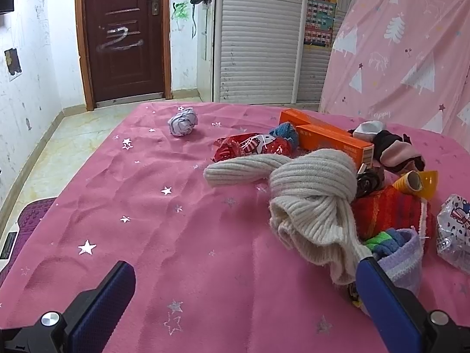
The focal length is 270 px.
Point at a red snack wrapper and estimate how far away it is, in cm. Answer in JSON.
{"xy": [251, 147], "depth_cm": 24.7}
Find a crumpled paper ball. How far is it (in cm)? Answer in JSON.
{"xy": [181, 121], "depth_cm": 30.0}
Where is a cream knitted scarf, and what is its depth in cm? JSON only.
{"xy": [310, 196], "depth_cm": 15.8}
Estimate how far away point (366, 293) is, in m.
0.10
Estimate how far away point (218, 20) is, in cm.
171.3
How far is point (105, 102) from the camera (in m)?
2.39
